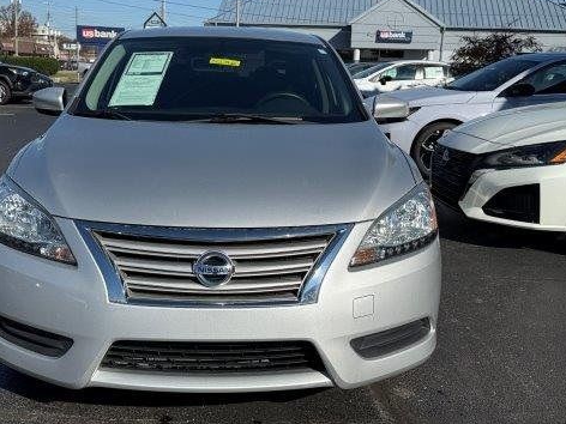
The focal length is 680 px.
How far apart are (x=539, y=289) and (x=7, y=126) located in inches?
479

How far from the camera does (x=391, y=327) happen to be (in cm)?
260

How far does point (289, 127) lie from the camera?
3.38 metres

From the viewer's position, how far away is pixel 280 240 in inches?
95.0

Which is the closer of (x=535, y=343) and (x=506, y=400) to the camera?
(x=506, y=400)

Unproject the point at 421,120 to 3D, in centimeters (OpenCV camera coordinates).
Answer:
(169, -112, 831)

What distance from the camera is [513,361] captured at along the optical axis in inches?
138

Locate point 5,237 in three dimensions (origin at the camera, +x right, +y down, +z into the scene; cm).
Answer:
(-108, 10, 258)

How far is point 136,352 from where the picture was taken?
2.41 metres

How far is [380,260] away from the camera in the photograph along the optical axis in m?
2.57

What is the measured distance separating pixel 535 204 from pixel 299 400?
288 cm

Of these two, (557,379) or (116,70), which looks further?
(116,70)

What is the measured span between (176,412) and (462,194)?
3327 millimetres

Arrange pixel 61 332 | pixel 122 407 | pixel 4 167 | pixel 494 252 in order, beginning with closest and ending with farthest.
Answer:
pixel 61 332 → pixel 122 407 → pixel 494 252 → pixel 4 167

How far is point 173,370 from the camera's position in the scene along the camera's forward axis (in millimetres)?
2440

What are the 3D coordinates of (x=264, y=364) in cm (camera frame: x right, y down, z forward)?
(-7, 55, 247)

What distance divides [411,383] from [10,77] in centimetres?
1917

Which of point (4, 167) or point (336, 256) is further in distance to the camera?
point (4, 167)

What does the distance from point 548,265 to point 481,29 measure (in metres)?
45.5

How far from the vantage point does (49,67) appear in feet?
152

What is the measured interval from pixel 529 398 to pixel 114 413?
1849 millimetres

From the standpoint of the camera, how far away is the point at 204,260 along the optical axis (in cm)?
236

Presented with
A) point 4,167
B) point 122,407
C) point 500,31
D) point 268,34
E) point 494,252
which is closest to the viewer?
point 122,407
